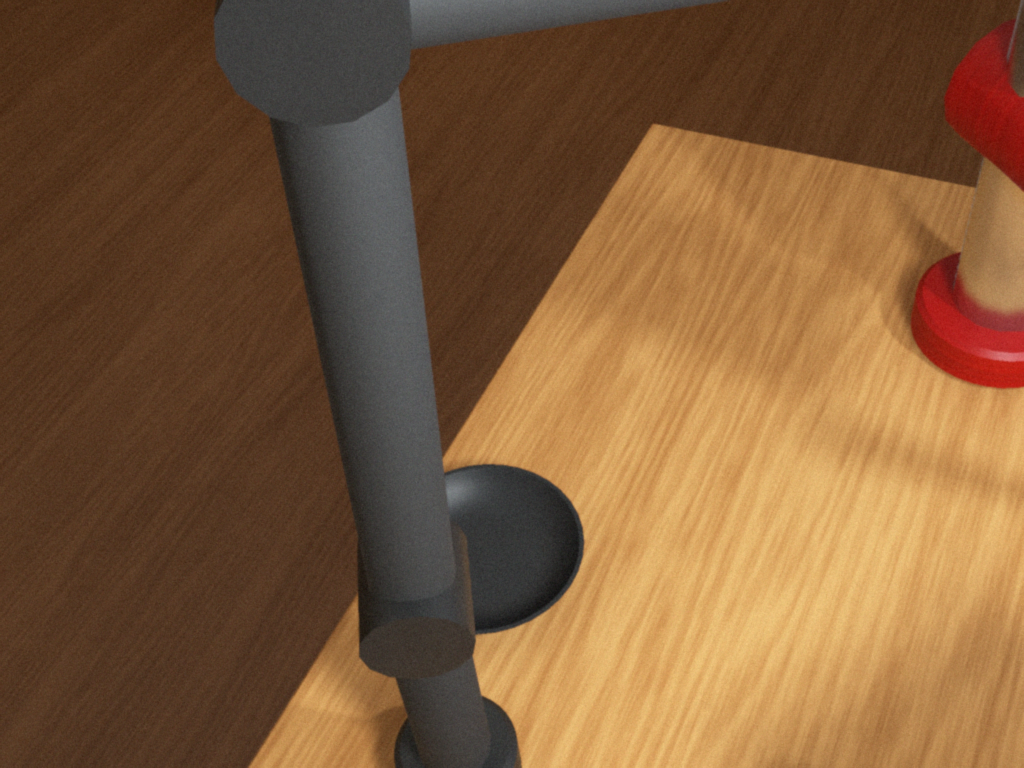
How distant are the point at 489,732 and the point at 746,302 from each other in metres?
0.410

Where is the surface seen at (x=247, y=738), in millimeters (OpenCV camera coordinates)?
(-350, 470, 1654)

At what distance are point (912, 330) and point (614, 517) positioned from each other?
26.6 cm

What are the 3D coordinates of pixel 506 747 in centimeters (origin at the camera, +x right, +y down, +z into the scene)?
(-0.3, 19.7, 67.8)

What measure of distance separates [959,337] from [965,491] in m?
0.111

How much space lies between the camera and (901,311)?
0.920 metres

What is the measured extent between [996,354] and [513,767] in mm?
429

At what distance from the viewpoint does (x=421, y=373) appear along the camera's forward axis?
45.0 cm

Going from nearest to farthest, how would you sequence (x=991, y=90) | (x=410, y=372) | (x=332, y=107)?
(x=332, y=107), (x=410, y=372), (x=991, y=90)

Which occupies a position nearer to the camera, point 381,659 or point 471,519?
point 381,659

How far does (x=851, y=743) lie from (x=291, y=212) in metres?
0.475

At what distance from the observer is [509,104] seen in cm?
256.7

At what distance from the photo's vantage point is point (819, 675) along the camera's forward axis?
28.69 inches

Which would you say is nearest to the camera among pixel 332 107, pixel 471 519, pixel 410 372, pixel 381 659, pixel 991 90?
pixel 332 107

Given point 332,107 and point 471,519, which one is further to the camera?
point 471,519

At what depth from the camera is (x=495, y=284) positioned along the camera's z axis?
2.205 meters

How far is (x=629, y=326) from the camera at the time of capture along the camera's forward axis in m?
0.935

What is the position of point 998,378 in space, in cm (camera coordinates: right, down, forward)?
(33.1, -0.4, 85.1)

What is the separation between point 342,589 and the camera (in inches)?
70.87

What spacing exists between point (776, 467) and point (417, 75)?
200.5cm

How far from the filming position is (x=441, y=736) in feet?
2.075

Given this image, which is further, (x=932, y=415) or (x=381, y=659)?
(x=932, y=415)

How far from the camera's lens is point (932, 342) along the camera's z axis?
0.868m
